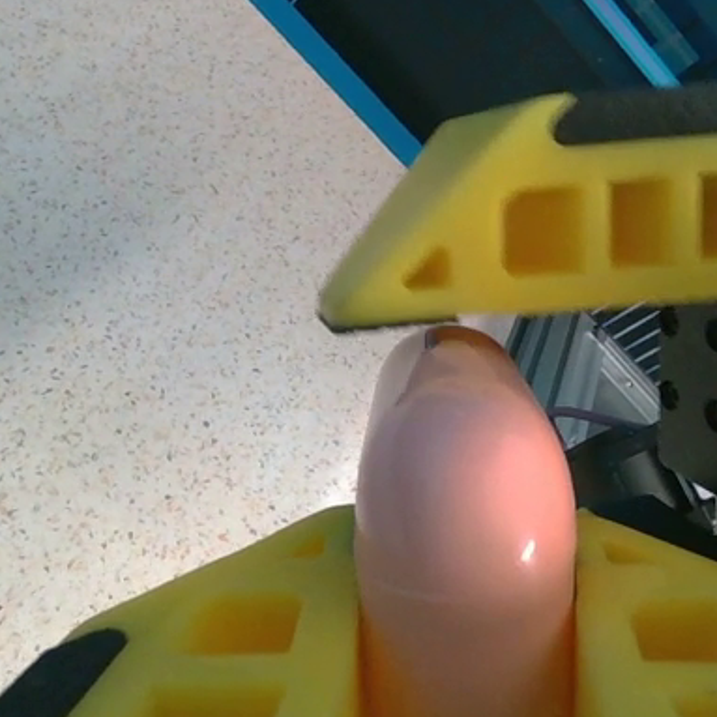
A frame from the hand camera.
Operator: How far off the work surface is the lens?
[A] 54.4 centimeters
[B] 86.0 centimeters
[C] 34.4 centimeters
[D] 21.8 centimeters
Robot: C
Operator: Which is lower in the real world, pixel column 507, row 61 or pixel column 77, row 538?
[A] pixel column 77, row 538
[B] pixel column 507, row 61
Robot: A
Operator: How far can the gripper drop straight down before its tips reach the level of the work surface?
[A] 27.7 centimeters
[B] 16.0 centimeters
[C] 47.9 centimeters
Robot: A
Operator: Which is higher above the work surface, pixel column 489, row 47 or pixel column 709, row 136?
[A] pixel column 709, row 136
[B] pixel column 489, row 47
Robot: A
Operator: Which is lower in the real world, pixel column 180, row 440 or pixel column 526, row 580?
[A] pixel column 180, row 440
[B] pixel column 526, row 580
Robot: A
